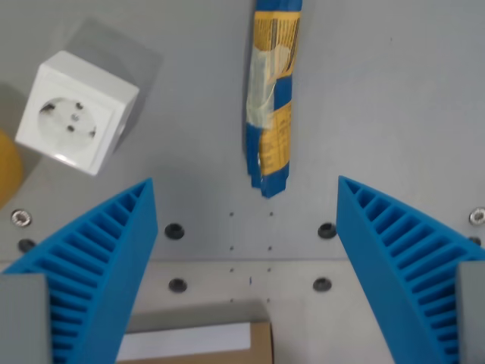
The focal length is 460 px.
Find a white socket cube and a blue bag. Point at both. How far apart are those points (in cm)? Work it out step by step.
White socket cube: pixel (76, 110), depth ≈ 33.5 cm
Blue bag: pixel (270, 98), depth ≈ 33.4 cm
Gap across the image ≈ 14.2 cm
Depth gap = 33.5 − 33.4 = 0.1 cm
Distance = √(gap across the image² + depth gap²) = √(14.2² + 0.1²) = 14.2 cm
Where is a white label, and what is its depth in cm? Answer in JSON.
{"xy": [197, 341], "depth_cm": 44.5}
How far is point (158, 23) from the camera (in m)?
0.343
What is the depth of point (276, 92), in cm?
33.7
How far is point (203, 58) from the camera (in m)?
0.355
